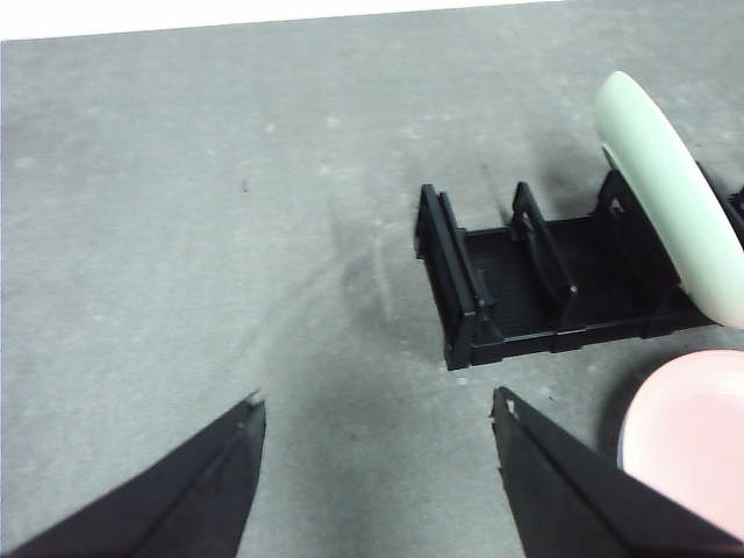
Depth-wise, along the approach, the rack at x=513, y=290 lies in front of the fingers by 299 millimetres.
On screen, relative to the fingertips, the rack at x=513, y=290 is higher.
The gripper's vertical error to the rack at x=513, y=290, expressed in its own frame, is 89 millimetres down.
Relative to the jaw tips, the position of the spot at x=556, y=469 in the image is lower.
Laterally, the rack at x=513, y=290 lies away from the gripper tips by 108 millimetres to the right.
